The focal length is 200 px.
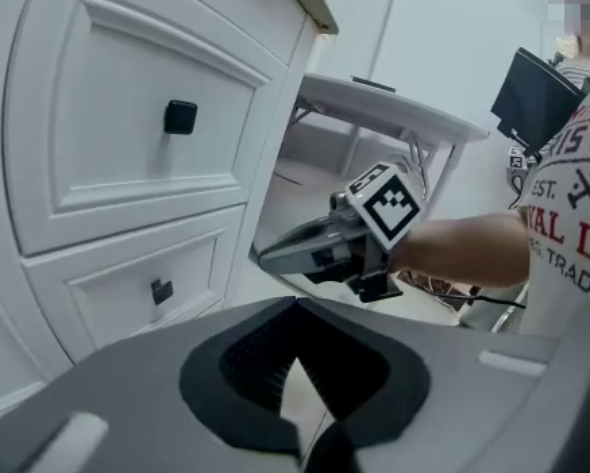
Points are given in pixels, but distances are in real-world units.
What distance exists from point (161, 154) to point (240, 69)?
0.432 feet

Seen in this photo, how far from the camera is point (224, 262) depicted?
369mm

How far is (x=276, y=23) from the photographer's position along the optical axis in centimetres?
17.1

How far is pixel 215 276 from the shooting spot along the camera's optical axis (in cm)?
36.1

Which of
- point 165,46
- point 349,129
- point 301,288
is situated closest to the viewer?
point 165,46

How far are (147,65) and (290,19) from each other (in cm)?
21.2

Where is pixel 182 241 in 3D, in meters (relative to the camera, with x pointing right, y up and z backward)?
(-0.145, -0.010, -0.247)

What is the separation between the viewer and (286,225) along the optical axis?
762 mm

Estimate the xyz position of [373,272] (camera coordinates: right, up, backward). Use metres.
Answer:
(0.087, -0.042, -0.222)

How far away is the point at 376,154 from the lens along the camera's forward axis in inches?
40.29

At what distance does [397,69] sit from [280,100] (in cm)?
107.3

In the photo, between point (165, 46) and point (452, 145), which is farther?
point (452, 145)

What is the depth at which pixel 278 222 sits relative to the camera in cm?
77.9

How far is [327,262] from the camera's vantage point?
226 mm

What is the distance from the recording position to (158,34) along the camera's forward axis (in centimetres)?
9.3

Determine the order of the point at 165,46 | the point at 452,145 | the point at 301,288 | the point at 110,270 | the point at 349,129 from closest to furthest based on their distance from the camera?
the point at 165,46, the point at 110,270, the point at 452,145, the point at 301,288, the point at 349,129

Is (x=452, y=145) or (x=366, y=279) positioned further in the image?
(x=452, y=145)

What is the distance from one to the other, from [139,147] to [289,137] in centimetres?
118.8

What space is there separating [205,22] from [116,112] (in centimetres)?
11.6

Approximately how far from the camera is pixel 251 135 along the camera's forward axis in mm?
259

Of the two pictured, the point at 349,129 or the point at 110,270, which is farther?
the point at 349,129

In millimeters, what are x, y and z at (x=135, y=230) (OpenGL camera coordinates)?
(-165, 0, -182)

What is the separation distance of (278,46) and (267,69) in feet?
0.128
